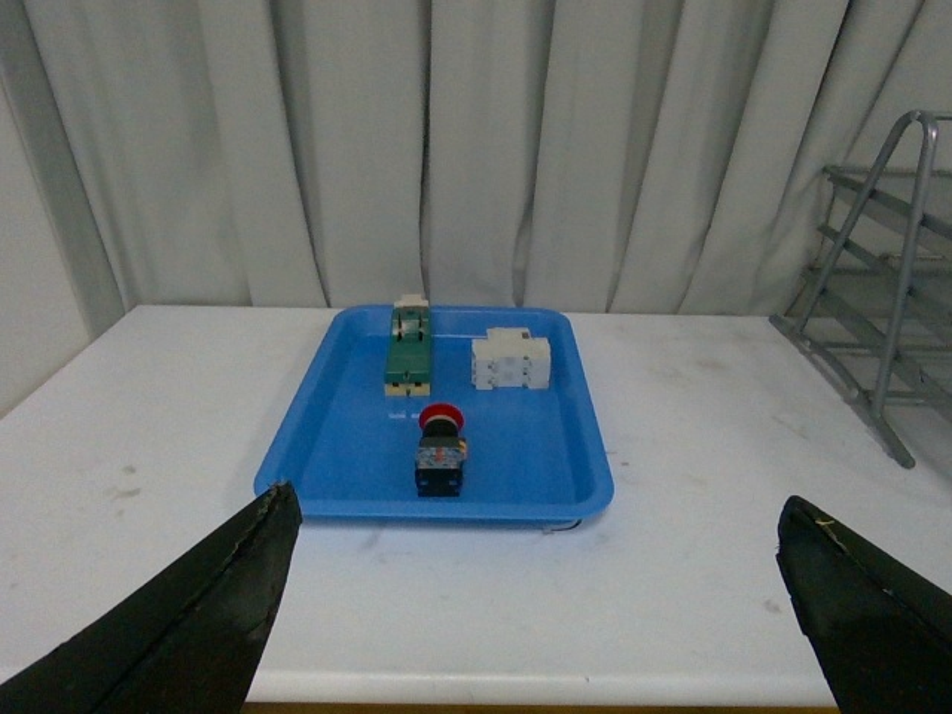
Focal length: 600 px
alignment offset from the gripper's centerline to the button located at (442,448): Left: 3.4 centimeters, then down: 21.8 centimeters
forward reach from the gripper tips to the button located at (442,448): 29.1 centimeters
